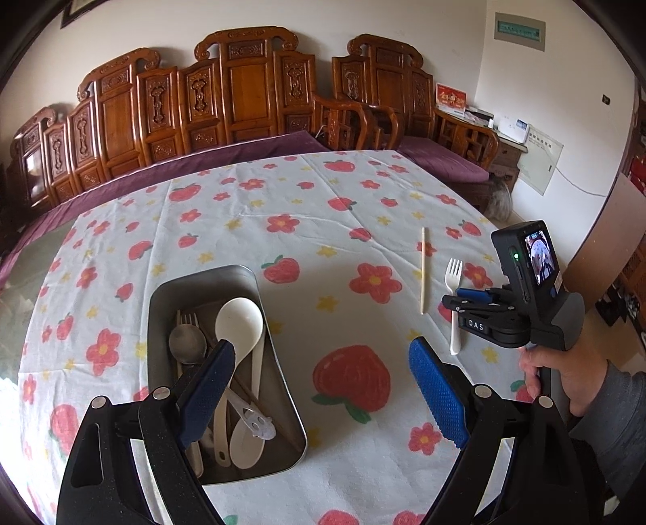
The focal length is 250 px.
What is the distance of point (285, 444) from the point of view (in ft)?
0.612

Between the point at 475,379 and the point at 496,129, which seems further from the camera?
the point at 496,129

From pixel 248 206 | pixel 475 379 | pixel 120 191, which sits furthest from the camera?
pixel 120 191

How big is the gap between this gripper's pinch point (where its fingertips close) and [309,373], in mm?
126

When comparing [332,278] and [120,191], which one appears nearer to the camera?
[332,278]

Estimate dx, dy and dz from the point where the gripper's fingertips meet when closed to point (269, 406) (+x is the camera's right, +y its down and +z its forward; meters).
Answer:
(-0.050, 0.091, 0.080)

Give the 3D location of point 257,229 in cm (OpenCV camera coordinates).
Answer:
(-10.6, -7.3, 39.0)

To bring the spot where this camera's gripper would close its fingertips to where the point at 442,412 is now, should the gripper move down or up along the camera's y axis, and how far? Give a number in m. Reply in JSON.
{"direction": "down", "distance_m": 0.017}

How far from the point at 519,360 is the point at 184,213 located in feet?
2.016

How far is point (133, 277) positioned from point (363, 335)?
350mm

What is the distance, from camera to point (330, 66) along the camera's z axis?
39.48 inches

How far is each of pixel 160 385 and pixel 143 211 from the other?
430 millimetres

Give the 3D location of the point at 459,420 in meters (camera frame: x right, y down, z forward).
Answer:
(0.046, 0.048, 0.063)

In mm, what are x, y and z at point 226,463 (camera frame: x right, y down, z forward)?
(-84, 165, 159)

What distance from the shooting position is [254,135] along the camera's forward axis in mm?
1076

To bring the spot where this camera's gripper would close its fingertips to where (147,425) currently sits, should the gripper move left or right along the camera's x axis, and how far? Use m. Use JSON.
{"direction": "left", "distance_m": 0.053}

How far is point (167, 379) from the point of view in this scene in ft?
0.653

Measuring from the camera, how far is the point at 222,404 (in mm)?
183

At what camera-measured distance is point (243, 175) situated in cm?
53.5

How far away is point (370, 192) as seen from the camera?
19.65 inches

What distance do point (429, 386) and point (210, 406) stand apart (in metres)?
0.089

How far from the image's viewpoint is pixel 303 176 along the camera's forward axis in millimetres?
534

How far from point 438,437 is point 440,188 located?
56.0 cm

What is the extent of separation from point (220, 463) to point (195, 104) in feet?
4.368

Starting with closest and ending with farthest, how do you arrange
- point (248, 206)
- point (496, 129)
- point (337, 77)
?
point (248, 206) < point (337, 77) < point (496, 129)

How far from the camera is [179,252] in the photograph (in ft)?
1.142

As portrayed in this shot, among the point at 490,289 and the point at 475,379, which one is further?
the point at 490,289
